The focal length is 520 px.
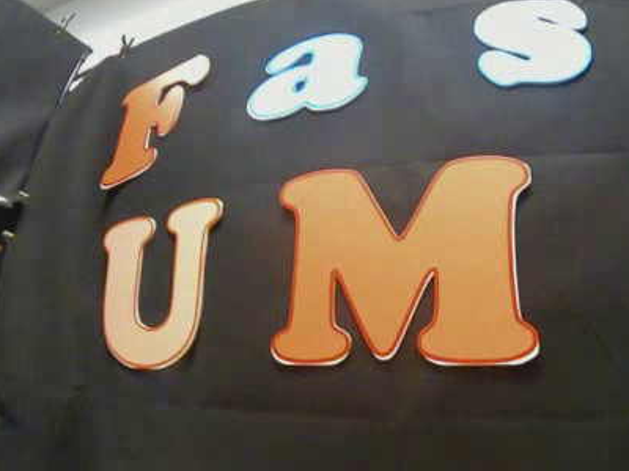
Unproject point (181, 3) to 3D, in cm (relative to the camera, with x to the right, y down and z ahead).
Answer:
(-41.0, -75.9, 125.4)

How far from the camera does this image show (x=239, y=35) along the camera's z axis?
40.28 inches

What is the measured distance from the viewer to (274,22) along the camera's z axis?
3.259 feet

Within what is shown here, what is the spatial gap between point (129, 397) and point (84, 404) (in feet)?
0.45

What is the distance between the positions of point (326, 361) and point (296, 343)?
0.05m

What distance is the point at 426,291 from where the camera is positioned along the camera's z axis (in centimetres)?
60.9

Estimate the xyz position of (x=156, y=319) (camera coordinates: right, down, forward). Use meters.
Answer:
(-0.270, 0.146, 0.811)

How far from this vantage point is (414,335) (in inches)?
23.59

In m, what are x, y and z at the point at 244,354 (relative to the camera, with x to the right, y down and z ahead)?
(-0.105, 0.189, 0.706)

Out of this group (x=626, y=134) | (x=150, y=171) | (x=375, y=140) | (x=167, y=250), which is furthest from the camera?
(x=150, y=171)

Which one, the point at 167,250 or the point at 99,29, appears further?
the point at 99,29

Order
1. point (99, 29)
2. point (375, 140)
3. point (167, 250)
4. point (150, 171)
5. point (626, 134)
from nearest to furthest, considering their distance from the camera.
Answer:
point (626, 134)
point (375, 140)
point (167, 250)
point (150, 171)
point (99, 29)

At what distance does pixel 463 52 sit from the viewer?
0.74 meters

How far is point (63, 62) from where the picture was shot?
1219 millimetres

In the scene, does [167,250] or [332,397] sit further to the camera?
[167,250]

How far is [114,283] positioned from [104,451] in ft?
1.13

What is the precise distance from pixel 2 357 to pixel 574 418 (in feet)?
3.39

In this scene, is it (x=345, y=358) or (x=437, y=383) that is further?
(x=345, y=358)

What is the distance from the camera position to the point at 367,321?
0.63m

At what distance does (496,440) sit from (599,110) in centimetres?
51.8

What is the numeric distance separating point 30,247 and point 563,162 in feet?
3.36

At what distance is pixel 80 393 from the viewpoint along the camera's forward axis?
0.85 meters

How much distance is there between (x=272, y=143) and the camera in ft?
2.72
